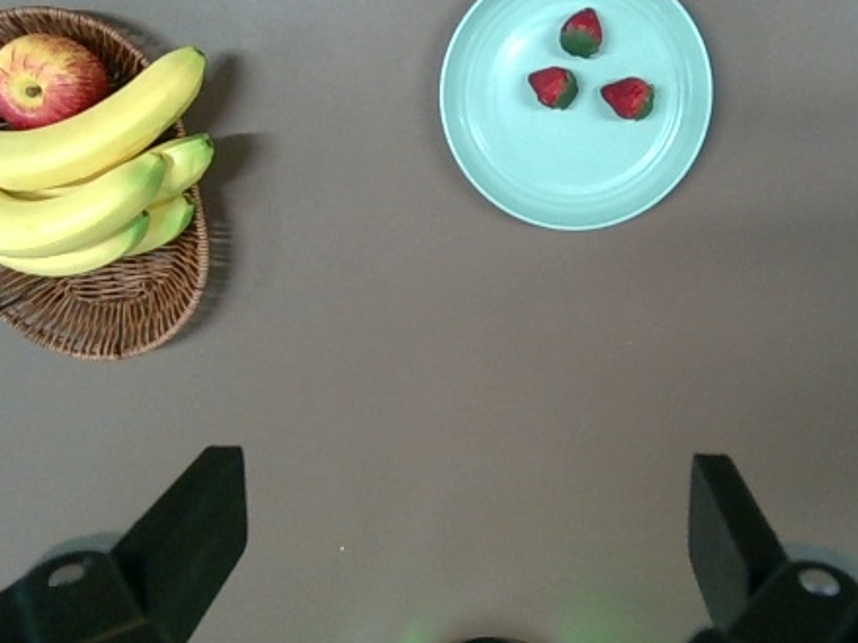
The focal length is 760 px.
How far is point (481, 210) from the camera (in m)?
0.603
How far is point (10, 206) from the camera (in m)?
0.515
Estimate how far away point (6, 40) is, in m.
0.564
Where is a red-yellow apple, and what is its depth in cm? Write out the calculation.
Location: (43, 79)
Endpoints: (30, 34), (58, 119)
Size in the image = √((58 - 30)² + (119 - 34)²) = 89 px
Physical size ≈ 6.2 cm
Depth = focal length · physical size / size in the image = 760 · 6.2 / 89 = 52.9 cm
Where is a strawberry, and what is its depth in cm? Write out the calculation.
Location: (630, 94)
Endpoints: (607, 86), (651, 108)
Size in the image = √((651 - 607)² + (108 - 86)²) = 49 px
Physical size ≈ 3.6 cm
Depth = focal length · physical size / size in the image = 760 · 3.6 / 49 = 55.8 cm
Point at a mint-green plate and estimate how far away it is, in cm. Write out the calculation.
Location: (577, 167)
Endpoints: (440, 93), (712, 93)
Size in the image = 712 - 440 = 272 px
Physical size ≈ 19.9 cm
Depth = focal length · physical size / size in the image = 760 · 19.9 / 272 = 55.6 cm
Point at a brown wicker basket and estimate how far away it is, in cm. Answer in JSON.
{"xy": [112, 313], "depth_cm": 62.4}
